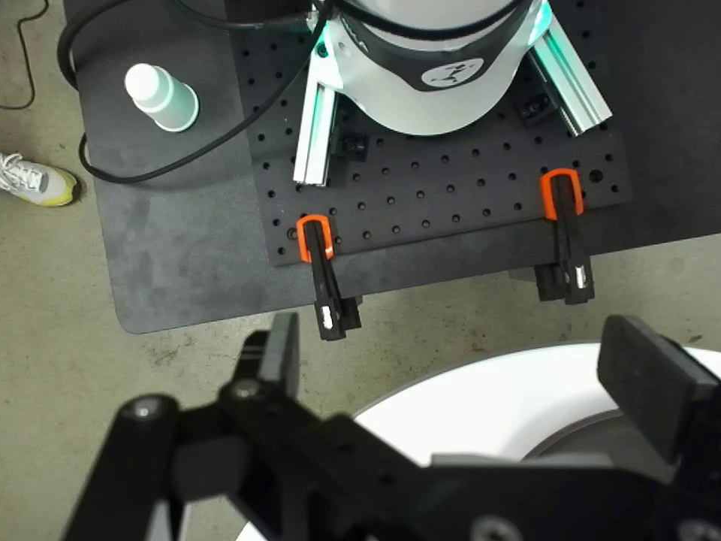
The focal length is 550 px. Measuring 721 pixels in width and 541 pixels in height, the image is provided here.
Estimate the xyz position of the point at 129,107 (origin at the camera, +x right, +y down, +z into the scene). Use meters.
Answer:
(-0.221, -0.156, 0.520)

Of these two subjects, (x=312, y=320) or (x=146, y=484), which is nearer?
(x=146, y=484)

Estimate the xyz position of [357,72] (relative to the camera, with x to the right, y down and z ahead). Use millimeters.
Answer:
(-3, -139, 388)

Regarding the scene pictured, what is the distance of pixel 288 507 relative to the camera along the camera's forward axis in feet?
0.326

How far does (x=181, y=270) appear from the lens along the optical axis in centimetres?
51.3

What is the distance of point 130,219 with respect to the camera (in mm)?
519

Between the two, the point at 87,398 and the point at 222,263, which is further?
the point at 87,398

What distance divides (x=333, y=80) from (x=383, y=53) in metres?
0.115

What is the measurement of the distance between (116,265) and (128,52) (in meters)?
0.203

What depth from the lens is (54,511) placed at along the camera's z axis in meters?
1.463

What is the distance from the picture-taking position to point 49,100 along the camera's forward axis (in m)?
1.433

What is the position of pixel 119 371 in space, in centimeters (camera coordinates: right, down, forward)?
(-63.5, 26.6, 142.8)

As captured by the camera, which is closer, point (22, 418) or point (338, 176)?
point (338, 176)

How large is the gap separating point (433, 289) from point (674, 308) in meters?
0.530

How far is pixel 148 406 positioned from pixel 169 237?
43.6 centimetres

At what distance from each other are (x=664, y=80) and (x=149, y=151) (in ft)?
1.506

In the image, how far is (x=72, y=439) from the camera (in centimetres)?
145.0

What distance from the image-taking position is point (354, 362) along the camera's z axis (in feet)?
4.417

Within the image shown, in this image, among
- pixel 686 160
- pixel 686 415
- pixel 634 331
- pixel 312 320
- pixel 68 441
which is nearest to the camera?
pixel 686 415

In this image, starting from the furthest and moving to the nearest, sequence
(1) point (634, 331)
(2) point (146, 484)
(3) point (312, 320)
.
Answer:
(3) point (312, 320) > (1) point (634, 331) > (2) point (146, 484)

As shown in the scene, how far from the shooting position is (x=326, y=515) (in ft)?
0.326

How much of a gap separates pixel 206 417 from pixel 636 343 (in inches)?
4.30

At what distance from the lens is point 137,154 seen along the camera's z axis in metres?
0.520
